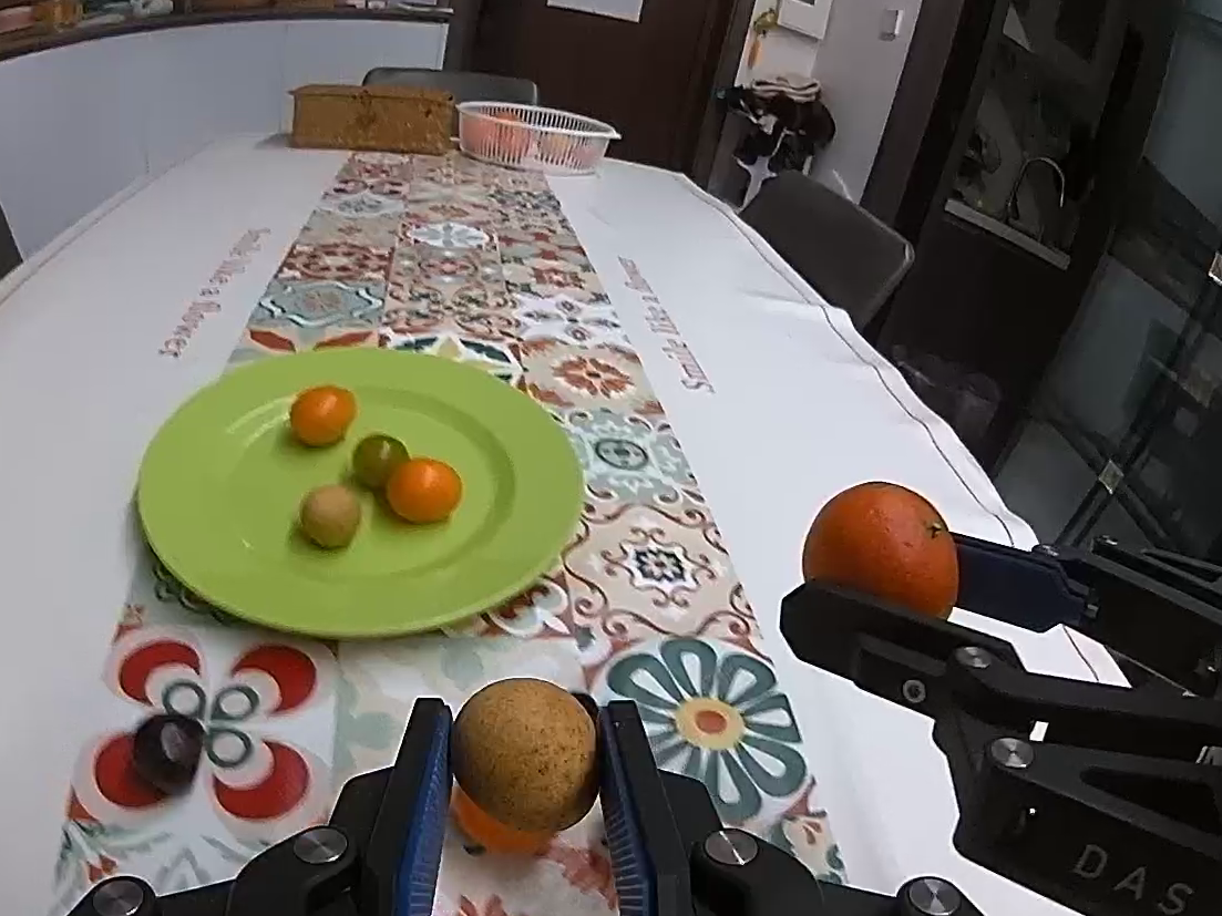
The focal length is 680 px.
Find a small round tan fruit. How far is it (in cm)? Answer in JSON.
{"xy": [527, 753], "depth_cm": 10.5}
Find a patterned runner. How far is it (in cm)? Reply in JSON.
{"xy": [489, 260], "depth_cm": 59.6}
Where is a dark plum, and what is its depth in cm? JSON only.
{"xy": [167, 748], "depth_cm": 20.0}
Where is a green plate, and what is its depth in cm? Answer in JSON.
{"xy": [223, 559], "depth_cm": 27.1}
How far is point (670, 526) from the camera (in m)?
0.355
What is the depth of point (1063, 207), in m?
1.996
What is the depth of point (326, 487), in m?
0.289
